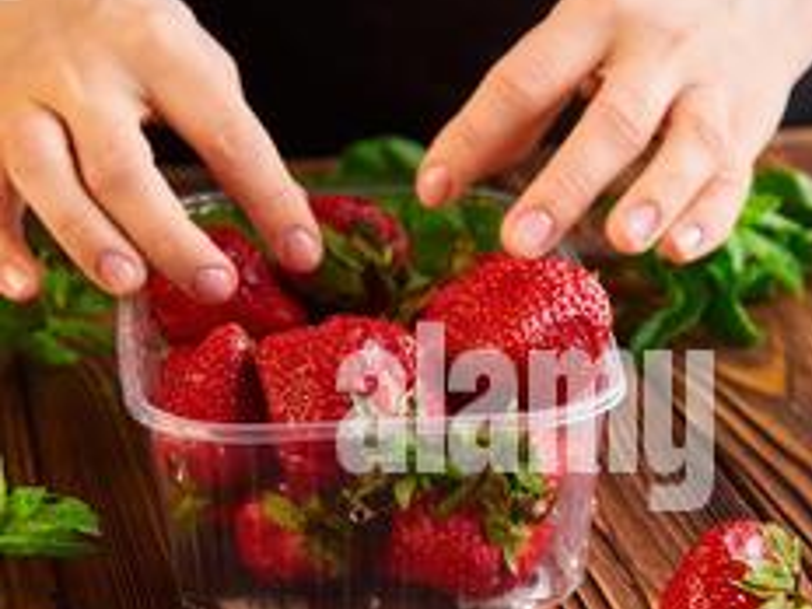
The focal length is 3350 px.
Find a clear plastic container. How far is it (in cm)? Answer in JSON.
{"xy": [365, 505], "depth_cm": 84.7}
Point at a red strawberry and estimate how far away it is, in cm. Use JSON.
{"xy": [523, 309], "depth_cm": 85.7}
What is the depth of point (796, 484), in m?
0.960
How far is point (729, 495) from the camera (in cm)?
95.7
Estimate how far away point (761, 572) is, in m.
0.852
